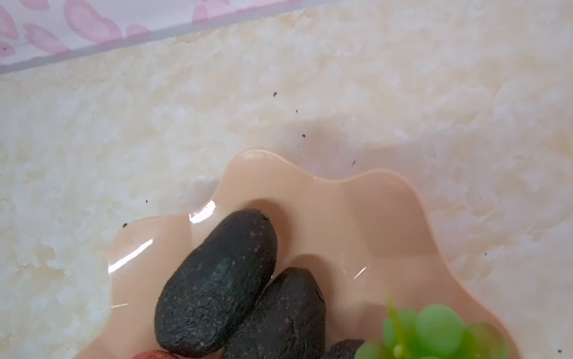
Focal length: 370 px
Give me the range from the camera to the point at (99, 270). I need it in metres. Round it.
About 0.34 m
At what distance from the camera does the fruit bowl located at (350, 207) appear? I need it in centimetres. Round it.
About 23 cm
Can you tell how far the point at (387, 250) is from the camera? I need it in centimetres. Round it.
About 22 cm
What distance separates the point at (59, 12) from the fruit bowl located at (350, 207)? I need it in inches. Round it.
About 17 in
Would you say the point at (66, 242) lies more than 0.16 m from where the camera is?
Yes
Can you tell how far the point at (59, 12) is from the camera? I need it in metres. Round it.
About 0.49 m
